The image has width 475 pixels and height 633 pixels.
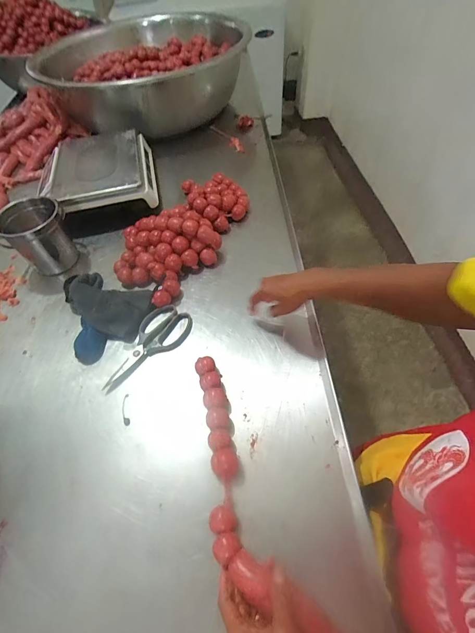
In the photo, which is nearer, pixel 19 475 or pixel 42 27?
pixel 19 475

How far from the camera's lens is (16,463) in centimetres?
51.1

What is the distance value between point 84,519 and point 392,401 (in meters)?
1.26

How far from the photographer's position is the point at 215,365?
581mm

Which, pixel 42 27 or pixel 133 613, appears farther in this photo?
pixel 42 27

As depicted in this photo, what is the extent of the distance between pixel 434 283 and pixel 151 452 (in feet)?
1.57

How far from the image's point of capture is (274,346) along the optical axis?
0.60 m

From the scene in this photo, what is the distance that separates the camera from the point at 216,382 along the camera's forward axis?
0.54 metres

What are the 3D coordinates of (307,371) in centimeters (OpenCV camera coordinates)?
(12.2, 9.7, 56.2)

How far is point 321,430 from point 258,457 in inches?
4.24

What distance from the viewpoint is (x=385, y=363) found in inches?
56.82

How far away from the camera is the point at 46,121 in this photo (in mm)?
1034

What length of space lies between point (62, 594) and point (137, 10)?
277.1 centimetres

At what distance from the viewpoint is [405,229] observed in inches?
63.80

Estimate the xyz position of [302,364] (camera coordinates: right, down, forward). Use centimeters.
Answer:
(11.6, 8.5, 57.1)

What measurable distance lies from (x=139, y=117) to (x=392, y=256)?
5.134ft

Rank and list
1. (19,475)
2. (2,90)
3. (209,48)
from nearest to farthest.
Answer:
(19,475), (209,48), (2,90)

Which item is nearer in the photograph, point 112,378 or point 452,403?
point 112,378

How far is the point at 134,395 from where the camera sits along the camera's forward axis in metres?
0.56

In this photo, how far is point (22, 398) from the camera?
0.57 m

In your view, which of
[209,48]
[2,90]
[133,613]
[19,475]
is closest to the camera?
[133,613]

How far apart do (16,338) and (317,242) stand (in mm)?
1713

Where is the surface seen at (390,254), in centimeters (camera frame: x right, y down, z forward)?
(92.3, -37.5, 192.8)
